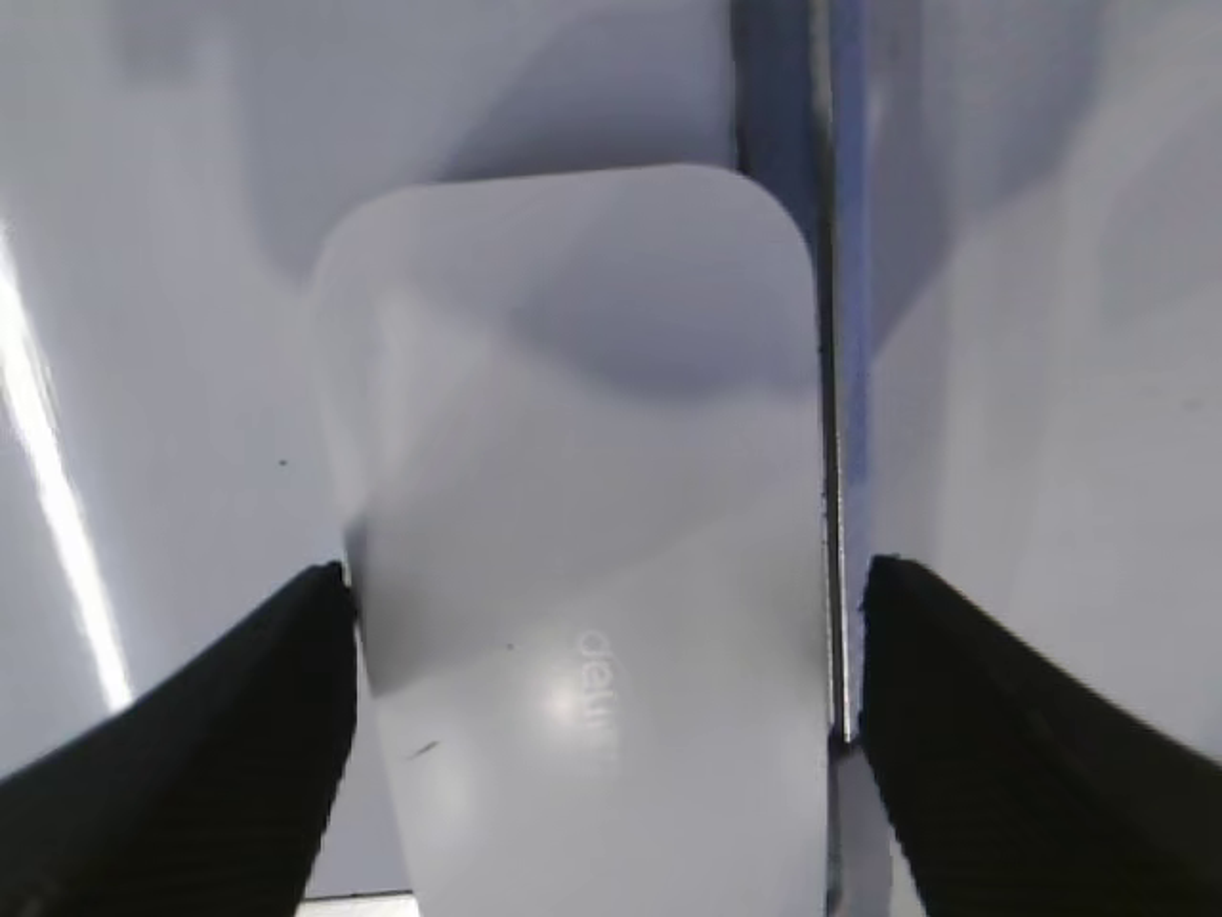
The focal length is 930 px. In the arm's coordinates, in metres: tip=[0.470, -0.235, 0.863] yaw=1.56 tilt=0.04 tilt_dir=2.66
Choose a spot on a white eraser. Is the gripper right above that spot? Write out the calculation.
White eraser: pixel (583, 516)
Going straight down, the gripper lands at: (605, 601)
Gap right in the picture ~ -0.003 m
Gap up in the picture ~ 0.012 m
Picture right, in the arm's axes = (cos(yaw), sin(yaw)) = (cos(1.56), sin(1.56)) = (0.011, 1.000)
Picture up, in the arm's axes = (-sin(yaw), cos(yaw)) = (-1.000, 0.011)
Move = gap right * picture right + gap up * picture up = -0.003 * (0.011, 1.000) + 0.012 * (-1.000, 0.011) = (-0.012, -0.003) m
Goal = tip + move = (0.470, -0.235) + (-0.012, -0.003) = (0.458, -0.238) m
Distance to move = sqrt((-0.012)**2 + (-0.003)**2) = 0.012 m
Lined up (within 0.02 m)? 0.012 < 0.02, so yes
